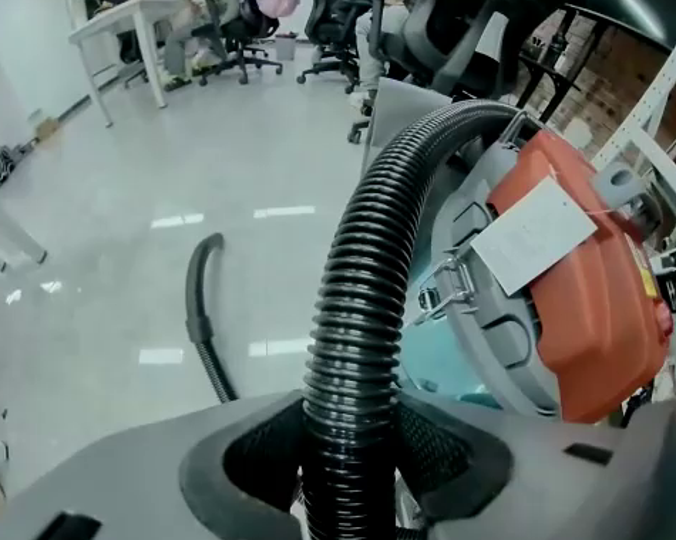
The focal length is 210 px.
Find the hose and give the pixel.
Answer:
[360, 307]

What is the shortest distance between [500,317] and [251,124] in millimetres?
1206

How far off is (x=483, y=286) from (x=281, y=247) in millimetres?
497

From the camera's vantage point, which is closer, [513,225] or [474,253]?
[513,225]

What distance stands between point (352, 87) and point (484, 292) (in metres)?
1.68

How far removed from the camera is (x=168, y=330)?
16.49 inches

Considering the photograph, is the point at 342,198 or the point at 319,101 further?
the point at 319,101

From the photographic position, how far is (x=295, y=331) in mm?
455

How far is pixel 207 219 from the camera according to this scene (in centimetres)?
59.0

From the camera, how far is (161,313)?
436mm

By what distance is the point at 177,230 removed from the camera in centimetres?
56.1

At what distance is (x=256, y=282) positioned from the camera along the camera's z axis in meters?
0.51

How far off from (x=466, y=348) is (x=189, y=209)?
0.78m

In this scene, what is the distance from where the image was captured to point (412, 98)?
0.24m

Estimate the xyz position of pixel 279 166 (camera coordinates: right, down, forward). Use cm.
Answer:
(-21.3, -37.9, 74.3)

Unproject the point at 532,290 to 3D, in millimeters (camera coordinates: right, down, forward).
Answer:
(146, 13, 127)

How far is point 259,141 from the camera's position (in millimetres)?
830
